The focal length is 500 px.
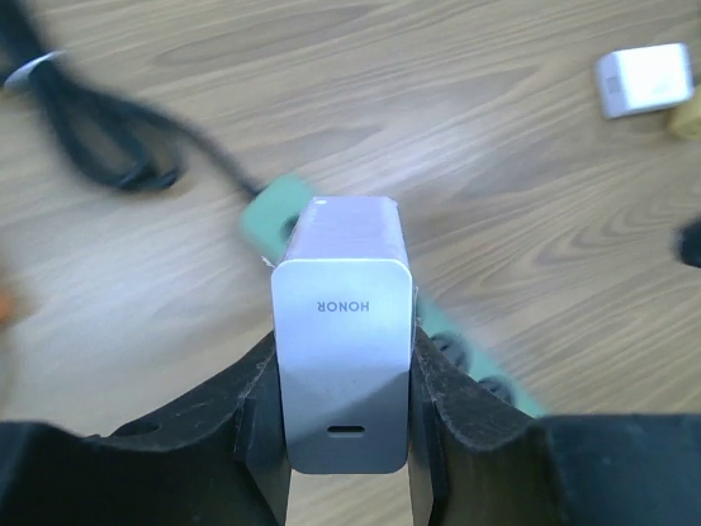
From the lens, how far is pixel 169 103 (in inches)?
12.42

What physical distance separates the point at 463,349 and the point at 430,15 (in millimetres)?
235

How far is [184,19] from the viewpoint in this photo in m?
0.320

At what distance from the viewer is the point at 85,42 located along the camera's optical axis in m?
0.308

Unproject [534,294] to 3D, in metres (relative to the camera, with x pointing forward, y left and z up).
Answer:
(0.361, -0.136, -0.024)

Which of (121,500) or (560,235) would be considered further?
(560,235)

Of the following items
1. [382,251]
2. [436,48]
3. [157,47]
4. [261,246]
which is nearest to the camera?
[382,251]

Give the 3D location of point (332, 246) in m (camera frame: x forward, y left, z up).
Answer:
(0.106, 0.004, 0.003)

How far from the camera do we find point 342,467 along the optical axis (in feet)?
0.384

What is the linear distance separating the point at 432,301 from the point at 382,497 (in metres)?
0.139

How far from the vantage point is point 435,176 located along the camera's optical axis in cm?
34.9

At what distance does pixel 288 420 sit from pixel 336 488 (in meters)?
0.243

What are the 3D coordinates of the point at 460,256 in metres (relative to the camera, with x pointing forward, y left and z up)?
(0.351, -0.079, 0.004)

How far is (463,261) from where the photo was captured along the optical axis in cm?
35.1

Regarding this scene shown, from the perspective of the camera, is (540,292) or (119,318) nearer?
(119,318)

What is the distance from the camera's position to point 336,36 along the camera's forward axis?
0.340m

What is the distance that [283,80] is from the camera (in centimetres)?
33.1

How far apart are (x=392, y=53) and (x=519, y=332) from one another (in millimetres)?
218

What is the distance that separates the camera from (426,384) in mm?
96

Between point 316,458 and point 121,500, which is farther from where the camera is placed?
point 316,458

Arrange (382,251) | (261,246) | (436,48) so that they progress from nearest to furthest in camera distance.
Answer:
(382,251), (261,246), (436,48)

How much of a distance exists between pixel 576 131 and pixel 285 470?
35.2cm

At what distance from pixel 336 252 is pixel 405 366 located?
0.094 feet
